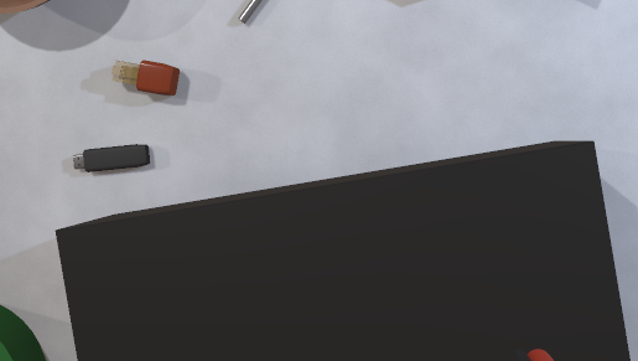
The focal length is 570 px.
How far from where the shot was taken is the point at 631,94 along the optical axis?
300 mm

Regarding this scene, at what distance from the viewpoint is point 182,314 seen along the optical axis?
0.910 ft

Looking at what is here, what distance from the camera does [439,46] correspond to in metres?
0.311

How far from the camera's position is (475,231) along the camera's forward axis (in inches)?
10.15

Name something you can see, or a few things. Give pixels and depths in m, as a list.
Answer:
- box (357, 300): 0.267 m
- plug (148, 76): 0.320 m

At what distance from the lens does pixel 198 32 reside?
327 millimetres

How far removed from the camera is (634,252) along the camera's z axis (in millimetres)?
306

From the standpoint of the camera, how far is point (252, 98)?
0.326 meters

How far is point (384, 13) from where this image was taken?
1.028 ft
